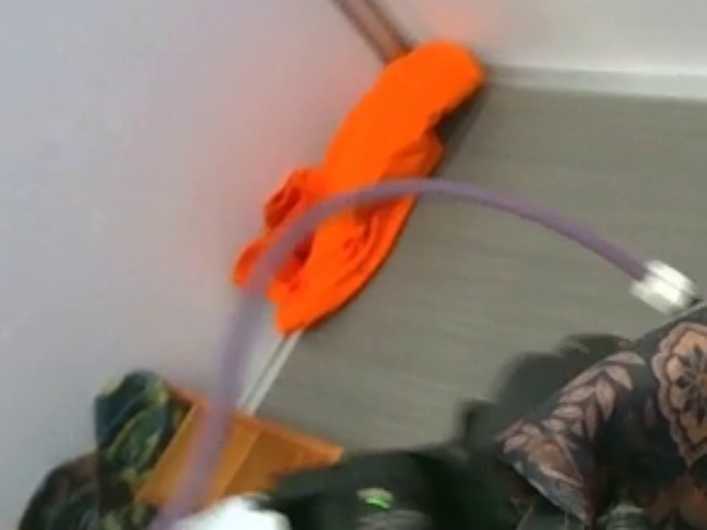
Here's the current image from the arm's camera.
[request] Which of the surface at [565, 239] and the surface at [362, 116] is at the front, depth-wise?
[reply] The surface at [565, 239].
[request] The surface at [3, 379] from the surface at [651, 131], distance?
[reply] 53.5 cm.
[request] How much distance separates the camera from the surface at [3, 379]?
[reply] 88.6 cm.
